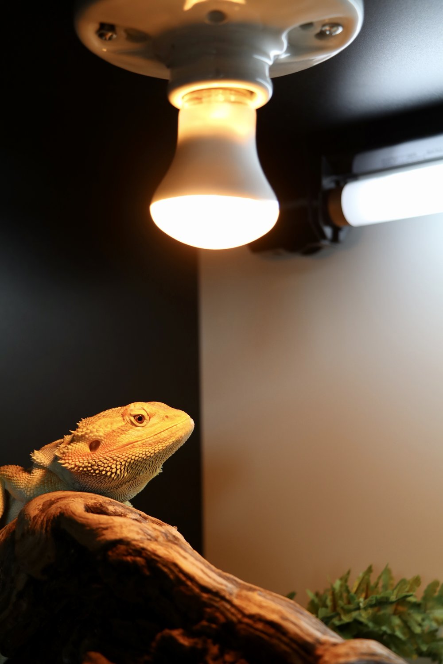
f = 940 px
how far away is the incandescent bulb glass from the camera in this shot
Use meters.
Around 0.44 m.
